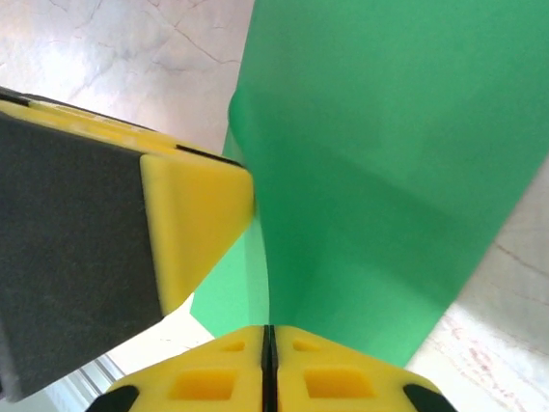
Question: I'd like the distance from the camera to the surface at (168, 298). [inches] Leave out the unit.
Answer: 3.2

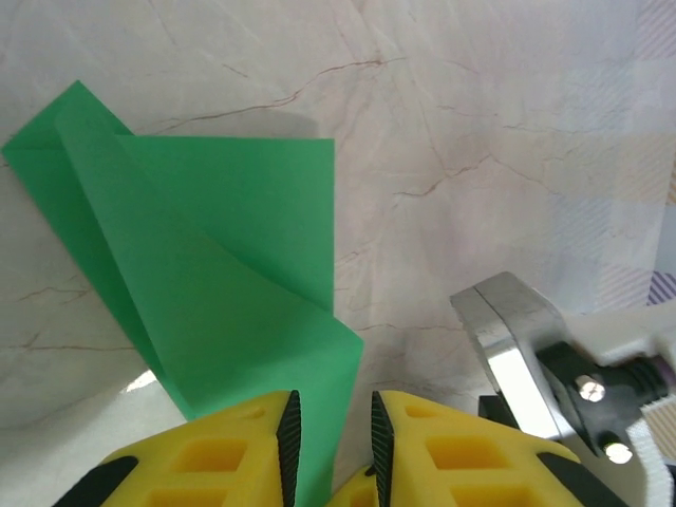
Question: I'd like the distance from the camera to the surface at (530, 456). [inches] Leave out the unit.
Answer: 2.4

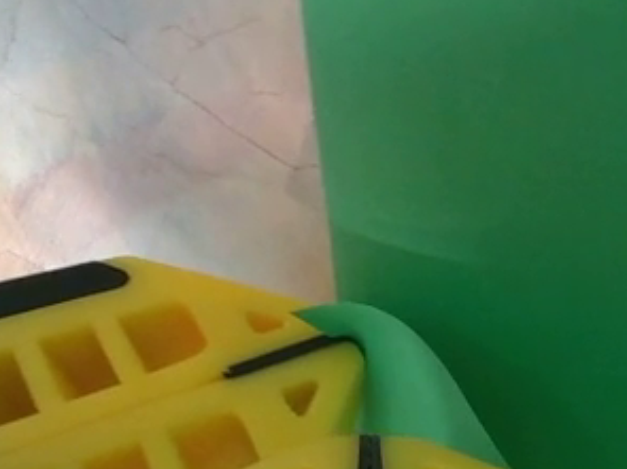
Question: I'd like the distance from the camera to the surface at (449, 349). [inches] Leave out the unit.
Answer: 4.8

